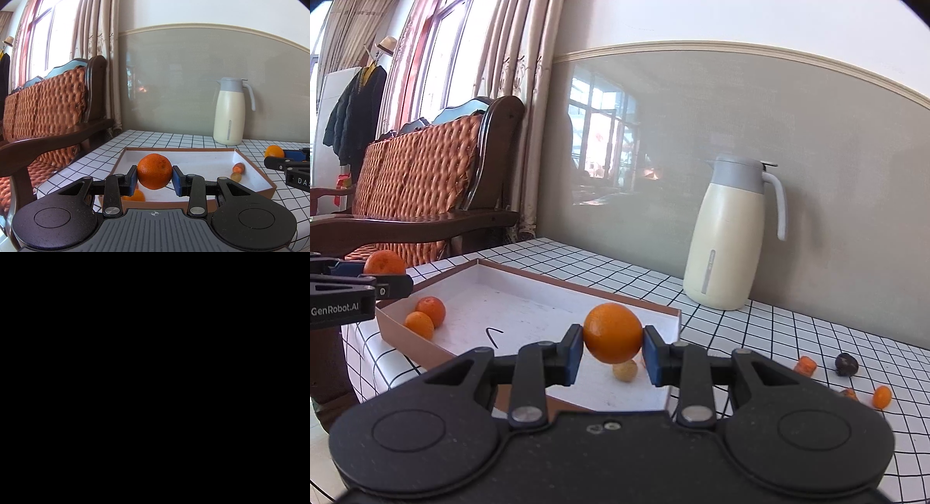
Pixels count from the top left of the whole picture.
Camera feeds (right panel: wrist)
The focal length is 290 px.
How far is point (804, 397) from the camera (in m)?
0.055
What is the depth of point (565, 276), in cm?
55.8
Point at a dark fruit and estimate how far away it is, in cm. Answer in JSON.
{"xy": [846, 364], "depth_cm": 29.5}
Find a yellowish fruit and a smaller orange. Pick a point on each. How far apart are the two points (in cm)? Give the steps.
Yellowish fruit: pixel (625, 370), depth ≈ 28.7 cm
Smaller orange: pixel (613, 332), depth ≈ 13.6 cm
Offset in the image plane ≈ 7.9 cm
Depth offset = 28.7 - 13.6 = 15.1 cm
Total distance = sqrt(offset in the image plane^2 + depth offset^2) = sqrt(7.9^2 + 15.1^2) = 17.0 cm
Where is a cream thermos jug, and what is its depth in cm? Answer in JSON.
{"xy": [728, 236], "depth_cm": 46.4}
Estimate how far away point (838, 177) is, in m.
0.450
